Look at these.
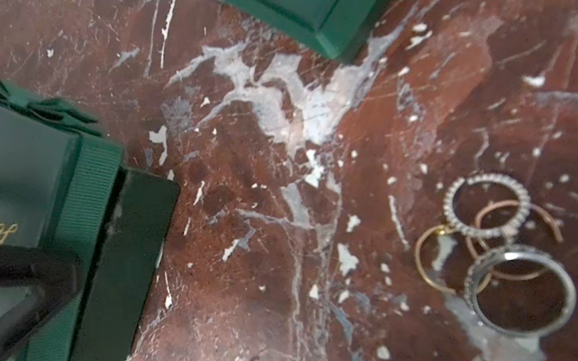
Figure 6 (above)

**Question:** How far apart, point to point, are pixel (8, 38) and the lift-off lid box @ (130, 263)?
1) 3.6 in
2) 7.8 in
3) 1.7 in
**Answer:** 2

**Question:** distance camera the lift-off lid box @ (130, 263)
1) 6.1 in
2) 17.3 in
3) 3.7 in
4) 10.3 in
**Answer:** 1

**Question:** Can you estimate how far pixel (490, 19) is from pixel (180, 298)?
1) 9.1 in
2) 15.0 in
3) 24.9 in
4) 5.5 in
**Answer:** 4

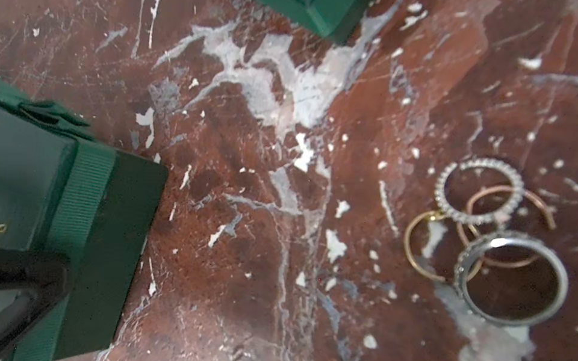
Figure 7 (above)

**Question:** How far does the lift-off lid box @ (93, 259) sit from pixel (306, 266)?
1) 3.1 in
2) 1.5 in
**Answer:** 1

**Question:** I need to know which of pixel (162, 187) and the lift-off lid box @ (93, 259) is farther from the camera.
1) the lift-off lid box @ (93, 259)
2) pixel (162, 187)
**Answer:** 2

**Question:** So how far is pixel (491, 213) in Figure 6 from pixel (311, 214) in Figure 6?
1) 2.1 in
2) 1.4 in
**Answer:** 1

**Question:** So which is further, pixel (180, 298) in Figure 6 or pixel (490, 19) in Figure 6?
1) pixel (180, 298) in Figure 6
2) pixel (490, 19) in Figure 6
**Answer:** 1

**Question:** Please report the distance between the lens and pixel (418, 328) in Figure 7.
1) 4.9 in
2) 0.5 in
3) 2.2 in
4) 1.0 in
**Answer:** 1

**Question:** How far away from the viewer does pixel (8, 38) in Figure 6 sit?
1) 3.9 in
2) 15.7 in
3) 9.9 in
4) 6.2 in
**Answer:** 3

